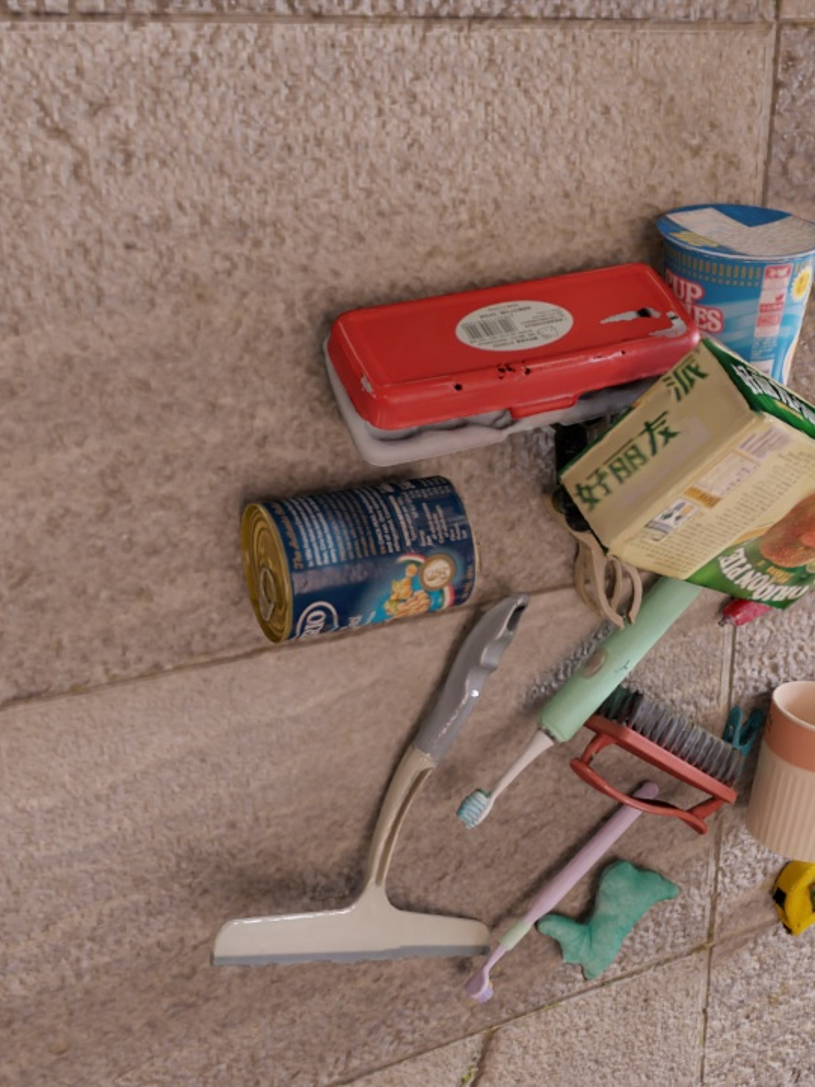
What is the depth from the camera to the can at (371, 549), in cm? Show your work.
Opposite edges: (244, 575), (472, 530)
True size parallel to the image plane ≈ 12.6 cm
Apparent size = √((472 − 244)² + (575 − 530)²) = 232 px
Focal length ≈ 1380 px
Depth = focal length × true size / apparent size = 1380 × 12.6 / 232 = 74.9 cm
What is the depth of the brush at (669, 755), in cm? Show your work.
Opposite edges: (587, 719), (729, 804)
True size parallel to the image plane ≈ 11.1 cm
Apparent size = √((729 − 587)² + (804 − 719)²) = 165 px
Depth = focal length × true size / apparent size = 1380 × 11.1 / 165 = 92.8 cm
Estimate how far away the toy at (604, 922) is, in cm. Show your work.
Opposite edges: (563, 961), (653, 870)
True size parallel to the image plane ≈ 9.0 cm
Apparent size = √((653 − 563)² + (961 − 870)²) = 128 px
Depth = focal length × true size / apparent size = 1380 × 9.0 / 128 = 97.0 cm
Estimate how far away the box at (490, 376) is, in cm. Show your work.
Opposite edges: (334, 396), (695, 322)
True size parallel to the image plane ≈ 20.2 cm
Apparent size = √((695 − 334)² + (396 − 322)²) = 369 px
Depth = focal length × true size / apparent size = 1380 × 20.2 / 369 = 75.5 cm
